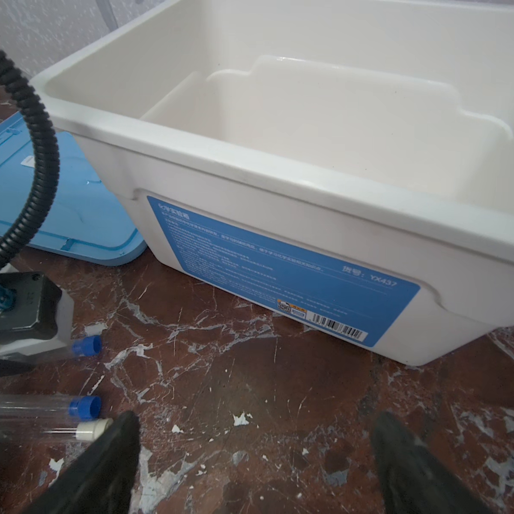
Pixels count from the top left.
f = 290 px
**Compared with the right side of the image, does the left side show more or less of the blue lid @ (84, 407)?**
more

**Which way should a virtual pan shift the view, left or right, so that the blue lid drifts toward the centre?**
left

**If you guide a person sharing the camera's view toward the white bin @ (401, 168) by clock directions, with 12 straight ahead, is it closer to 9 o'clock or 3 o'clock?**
3 o'clock

